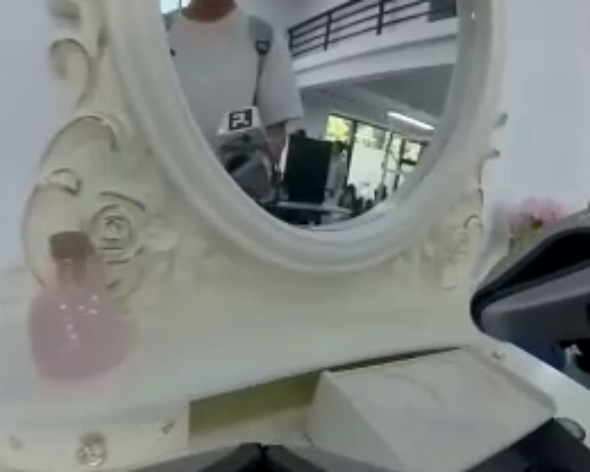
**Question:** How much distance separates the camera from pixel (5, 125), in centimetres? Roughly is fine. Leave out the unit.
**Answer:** 24

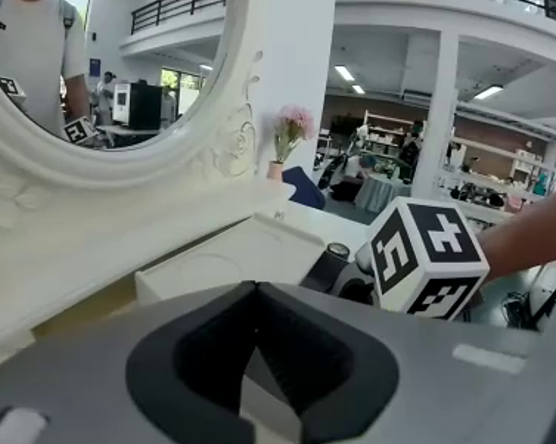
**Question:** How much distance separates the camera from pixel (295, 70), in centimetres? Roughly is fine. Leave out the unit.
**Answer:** 66

